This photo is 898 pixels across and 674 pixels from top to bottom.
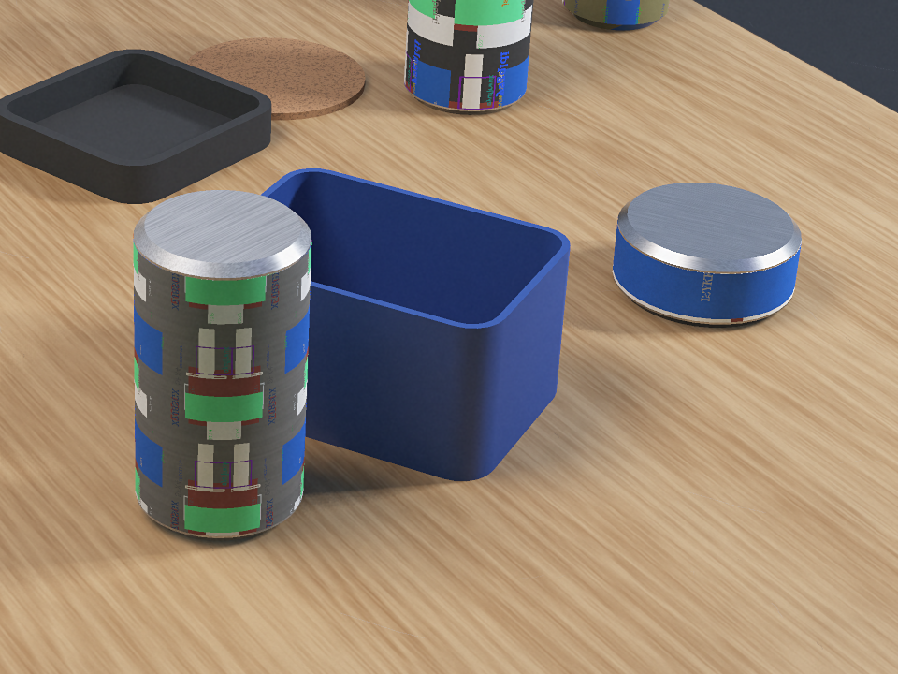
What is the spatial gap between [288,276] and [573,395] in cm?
19.9

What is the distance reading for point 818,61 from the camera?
2.91 m

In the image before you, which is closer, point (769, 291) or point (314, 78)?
point (769, 291)

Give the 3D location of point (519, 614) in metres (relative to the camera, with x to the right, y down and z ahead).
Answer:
(0.026, 0.104, 0.904)

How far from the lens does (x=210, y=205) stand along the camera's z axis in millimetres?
910

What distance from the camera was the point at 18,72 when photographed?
1.29 meters

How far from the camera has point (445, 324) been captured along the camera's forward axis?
3.100 feet

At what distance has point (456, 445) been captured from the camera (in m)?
0.97

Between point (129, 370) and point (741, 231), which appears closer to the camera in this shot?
point (129, 370)

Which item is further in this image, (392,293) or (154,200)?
(154,200)

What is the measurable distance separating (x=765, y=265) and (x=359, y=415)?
8.51 inches

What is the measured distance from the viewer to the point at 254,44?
1.33 meters

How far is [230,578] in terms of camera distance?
912 mm

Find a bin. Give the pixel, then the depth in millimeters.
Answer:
(413, 358), 959 millimeters

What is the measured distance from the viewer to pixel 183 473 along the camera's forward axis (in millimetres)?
915

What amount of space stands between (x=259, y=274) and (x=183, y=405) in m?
0.06

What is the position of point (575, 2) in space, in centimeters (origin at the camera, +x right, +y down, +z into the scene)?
(7.3, -19.2, 139.0)

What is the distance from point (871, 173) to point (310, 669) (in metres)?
0.51
